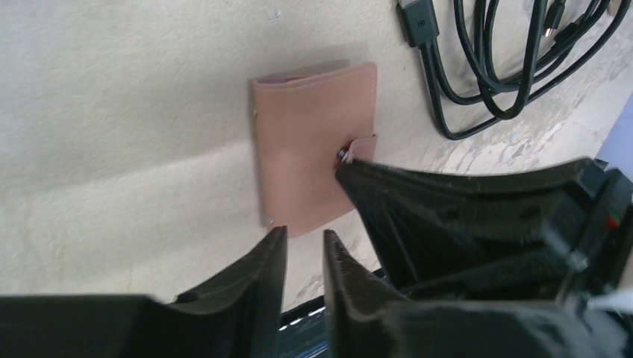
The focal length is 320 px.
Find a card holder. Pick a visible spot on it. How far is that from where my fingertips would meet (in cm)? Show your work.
Where the fingertips would meet: pixel (304, 234), depth ≈ 14.8 cm
Card holder: pixel (315, 110), depth ≈ 18.1 cm
Ahead = object depth - fingertip depth = 18.1 - 14.8 = 3.3 cm
Right of the fingertips ≈ 0.4 cm
Down from the fingertips ≈ -6.5 cm
Distance = √(ahead² + right² + down²) = √(3.3² + 0.4² + (-6.5)²) = 7.3 cm
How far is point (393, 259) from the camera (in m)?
0.18
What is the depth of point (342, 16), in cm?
17.9
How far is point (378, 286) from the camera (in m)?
0.08
